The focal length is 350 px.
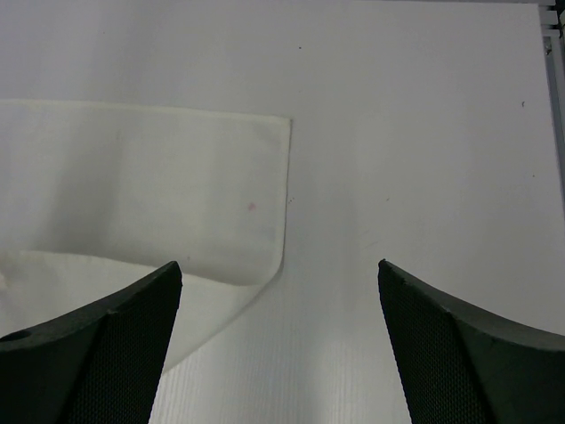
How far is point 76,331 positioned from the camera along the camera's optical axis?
0.241 ft

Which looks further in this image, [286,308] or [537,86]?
[537,86]

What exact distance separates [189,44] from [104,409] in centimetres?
45.0

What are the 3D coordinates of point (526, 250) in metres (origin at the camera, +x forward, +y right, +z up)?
(0.355, 0.251, -0.040)

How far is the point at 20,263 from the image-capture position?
14.90 inches

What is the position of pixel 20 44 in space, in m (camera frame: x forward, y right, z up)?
(0.458, -0.349, 0.223)

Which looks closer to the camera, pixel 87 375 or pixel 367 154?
pixel 87 375

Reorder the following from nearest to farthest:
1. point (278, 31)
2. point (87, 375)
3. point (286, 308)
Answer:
1. point (87, 375)
2. point (286, 308)
3. point (278, 31)

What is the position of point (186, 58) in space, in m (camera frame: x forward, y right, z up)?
(0.437, -0.121, 0.194)

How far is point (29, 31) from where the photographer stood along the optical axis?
0.463 meters

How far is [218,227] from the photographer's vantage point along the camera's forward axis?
37.8 centimetres

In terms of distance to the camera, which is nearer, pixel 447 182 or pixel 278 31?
pixel 447 182

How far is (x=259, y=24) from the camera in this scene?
44.4 centimetres

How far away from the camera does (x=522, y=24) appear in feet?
1.391

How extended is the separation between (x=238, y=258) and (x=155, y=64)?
271 millimetres

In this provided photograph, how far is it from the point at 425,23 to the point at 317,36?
136mm

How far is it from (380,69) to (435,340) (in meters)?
0.394

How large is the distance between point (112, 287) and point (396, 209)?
1.029 ft

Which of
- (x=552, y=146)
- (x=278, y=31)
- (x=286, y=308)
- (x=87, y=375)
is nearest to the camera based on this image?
(x=87, y=375)

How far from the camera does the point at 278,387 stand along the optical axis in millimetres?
334

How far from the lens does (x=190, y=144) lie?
0.405 meters

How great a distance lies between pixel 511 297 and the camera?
0.344m

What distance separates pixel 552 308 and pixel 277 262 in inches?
10.87
